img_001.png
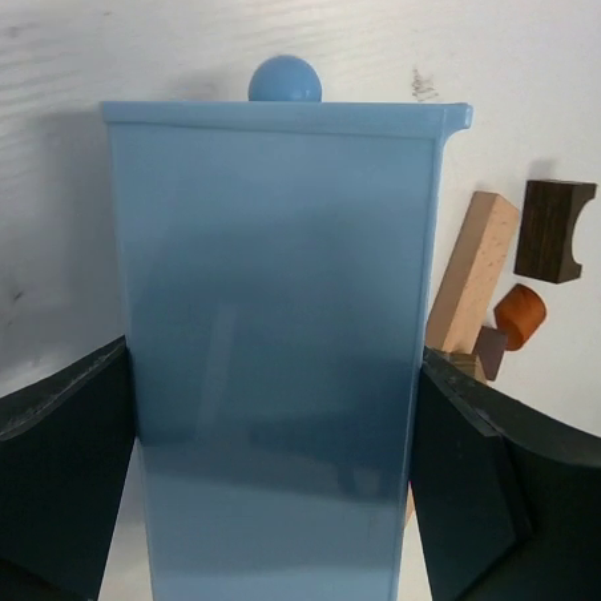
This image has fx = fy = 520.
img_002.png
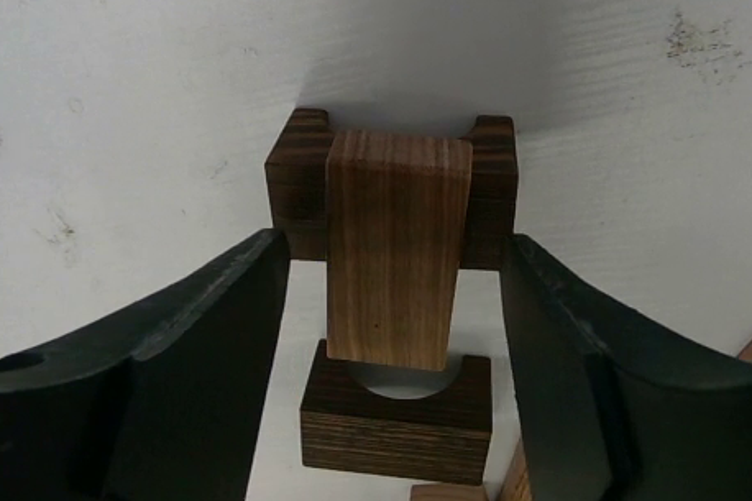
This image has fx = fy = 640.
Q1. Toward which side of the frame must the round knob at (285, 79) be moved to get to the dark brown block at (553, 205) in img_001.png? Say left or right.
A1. Right

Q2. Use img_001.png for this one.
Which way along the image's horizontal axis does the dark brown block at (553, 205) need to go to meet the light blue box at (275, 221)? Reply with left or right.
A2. Left

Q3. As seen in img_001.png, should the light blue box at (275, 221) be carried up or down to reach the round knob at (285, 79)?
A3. Up

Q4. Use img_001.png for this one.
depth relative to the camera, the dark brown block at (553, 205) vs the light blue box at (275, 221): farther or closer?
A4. Farther

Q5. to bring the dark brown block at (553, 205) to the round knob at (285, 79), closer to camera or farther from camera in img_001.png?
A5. Closer

